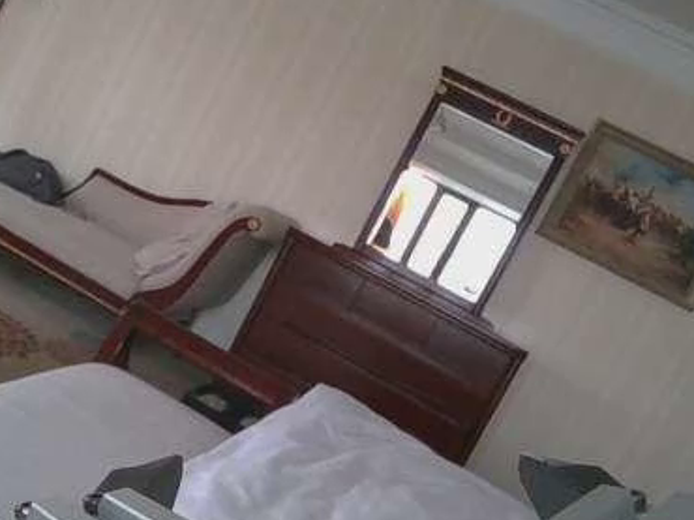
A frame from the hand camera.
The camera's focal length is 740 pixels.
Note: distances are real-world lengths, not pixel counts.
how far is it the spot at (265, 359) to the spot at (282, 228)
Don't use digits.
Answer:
Fifty-nine centimetres.
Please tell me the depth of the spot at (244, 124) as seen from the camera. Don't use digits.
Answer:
Three hundred eighty-one centimetres.
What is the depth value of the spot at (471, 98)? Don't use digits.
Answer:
Three hundred sixty-two centimetres.
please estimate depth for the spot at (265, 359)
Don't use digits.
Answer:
Three hundred twenty-nine centimetres.
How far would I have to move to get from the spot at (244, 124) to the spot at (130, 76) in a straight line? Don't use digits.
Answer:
Sixty-eight centimetres.
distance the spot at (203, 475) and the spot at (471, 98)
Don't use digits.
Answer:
Two hundred ninety-three centimetres.
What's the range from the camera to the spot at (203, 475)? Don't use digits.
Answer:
One hundred two centimetres.
